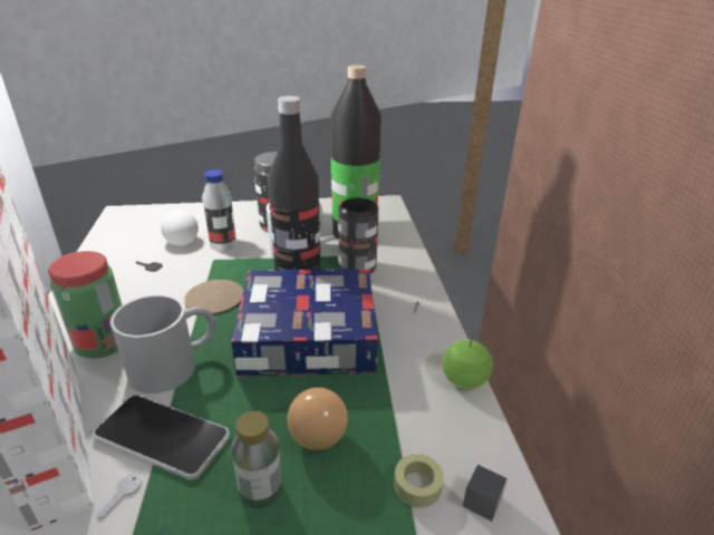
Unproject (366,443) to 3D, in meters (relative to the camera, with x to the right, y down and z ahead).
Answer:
(0.011, 0.201, 0.591)

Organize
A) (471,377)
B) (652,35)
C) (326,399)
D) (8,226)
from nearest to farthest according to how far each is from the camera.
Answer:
1. (8,226)
2. (326,399)
3. (471,377)
4. (652,35)

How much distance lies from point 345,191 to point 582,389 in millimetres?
556

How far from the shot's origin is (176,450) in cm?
56.8

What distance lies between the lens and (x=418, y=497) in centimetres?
51.6

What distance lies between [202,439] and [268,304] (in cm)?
19.9

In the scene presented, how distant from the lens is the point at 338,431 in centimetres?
55.6

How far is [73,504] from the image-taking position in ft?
1.663

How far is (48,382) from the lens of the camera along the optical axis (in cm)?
46.4

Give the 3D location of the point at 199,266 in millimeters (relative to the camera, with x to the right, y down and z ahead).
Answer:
(-276, -1, 906)

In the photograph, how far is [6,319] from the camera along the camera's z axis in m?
0.391

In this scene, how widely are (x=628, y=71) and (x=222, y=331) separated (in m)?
0.705

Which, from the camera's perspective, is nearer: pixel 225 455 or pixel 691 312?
pixel 225 455

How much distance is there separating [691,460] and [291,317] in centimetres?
55.5

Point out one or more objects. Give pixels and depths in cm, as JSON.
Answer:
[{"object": "bottle", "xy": [257, 460], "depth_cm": 48.4}, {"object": "mug", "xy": [160, 350], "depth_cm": 62.0}, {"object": "ball", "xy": [179, 227], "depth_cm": 92.4}]

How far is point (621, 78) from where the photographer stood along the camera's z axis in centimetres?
77.2

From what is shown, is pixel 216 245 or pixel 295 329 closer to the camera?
pixel 295 329

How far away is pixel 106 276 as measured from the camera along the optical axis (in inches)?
26.25
